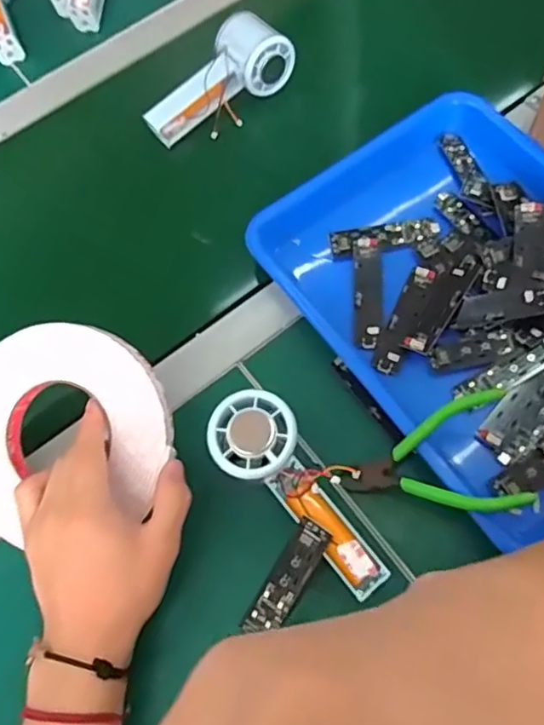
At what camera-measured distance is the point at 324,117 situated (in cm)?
87.9

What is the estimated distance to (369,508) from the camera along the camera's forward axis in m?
0.41

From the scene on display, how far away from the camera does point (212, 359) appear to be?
1.552ft

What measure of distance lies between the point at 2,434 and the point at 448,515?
0.31 m

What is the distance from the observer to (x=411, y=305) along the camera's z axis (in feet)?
1.52

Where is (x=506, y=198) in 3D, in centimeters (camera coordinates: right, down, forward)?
(19.3, -13.5, 46.9)

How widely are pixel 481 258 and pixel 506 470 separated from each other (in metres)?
0.17

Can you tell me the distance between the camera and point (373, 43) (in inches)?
31.85

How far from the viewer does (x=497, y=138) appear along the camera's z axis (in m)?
0.52

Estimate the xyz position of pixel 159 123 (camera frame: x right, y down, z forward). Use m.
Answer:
(-0.105, -0.225, 0.551)

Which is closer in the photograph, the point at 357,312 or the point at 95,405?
the point at 95,405

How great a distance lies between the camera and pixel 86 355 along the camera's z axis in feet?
1.38

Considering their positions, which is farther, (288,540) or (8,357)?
(8,357)

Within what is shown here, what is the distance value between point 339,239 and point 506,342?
15.8 cm

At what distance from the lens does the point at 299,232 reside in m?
0.51

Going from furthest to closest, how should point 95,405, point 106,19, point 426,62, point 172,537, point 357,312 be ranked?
point 426,62 > point 106,19 > point 357,312 > point 95,405 > point 172,537

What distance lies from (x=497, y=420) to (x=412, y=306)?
10.8 cm

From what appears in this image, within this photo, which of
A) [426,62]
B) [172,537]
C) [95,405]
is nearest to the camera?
[172,537]

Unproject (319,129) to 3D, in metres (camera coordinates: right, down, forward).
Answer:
(0.074, -0.358, 0.891)

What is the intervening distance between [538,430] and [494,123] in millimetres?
280

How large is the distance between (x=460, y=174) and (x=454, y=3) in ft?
1.37

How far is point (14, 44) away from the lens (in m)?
0.62

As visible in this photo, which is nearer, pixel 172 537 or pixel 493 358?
pixel 172 537
